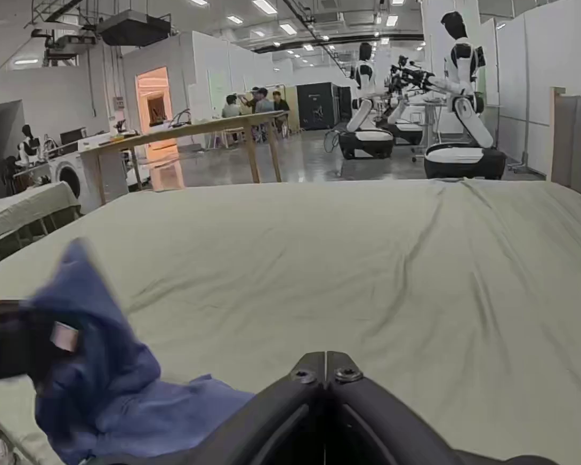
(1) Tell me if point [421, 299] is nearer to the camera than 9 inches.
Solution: Nope.
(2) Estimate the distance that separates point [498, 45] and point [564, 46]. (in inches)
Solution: Around 56.4 inches, point to point.
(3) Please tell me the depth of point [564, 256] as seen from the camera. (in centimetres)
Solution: The camera is 42.9 centimetres from point [564, 256].
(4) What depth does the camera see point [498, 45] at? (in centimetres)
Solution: Depth: 271.3 centimetres.
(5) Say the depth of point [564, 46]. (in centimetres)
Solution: I'd say 152.5 centimetres.
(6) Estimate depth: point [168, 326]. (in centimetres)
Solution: I'd say 44.2 centimetres.
